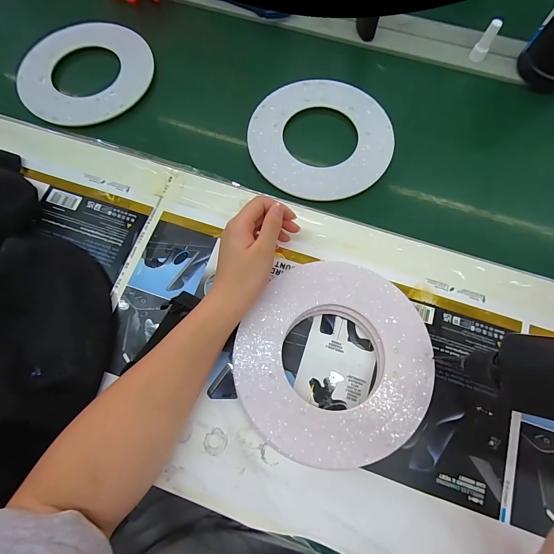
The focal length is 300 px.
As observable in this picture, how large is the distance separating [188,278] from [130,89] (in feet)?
0.98

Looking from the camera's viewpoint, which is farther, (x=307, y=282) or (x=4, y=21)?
(x=4, y=21)

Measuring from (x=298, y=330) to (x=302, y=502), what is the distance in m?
0.17

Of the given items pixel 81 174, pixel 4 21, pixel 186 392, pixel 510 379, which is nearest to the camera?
pixel 186 392

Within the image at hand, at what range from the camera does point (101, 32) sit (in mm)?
462

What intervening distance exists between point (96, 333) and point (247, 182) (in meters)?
0.25

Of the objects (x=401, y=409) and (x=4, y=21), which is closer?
(x=401, y=409)

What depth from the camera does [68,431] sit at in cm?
26.5

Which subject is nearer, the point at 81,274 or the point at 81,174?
the point at 81,274

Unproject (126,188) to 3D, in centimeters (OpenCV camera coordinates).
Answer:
(-19.2, -11.3, 38.9)

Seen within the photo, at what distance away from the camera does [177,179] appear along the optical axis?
39.4 cm

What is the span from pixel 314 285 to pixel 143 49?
17.37 inches

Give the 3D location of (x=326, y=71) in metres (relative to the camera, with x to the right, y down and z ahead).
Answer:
(0.080, -0.333, 0.492)

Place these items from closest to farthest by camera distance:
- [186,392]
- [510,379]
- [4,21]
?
[186,392] < [510,379] < [4,21]

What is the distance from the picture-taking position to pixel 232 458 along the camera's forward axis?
30.5 centimetres

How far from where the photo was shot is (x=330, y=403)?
1.045 feet

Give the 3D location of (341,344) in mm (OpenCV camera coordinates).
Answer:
(71, 74, 336)

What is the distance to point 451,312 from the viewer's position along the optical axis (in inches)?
13.52

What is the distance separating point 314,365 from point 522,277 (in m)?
0.26

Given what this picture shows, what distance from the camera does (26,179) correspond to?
1.242 ft

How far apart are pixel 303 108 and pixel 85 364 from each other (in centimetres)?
42.9

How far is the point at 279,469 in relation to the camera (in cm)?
30.1

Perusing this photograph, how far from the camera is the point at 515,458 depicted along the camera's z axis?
300 mm
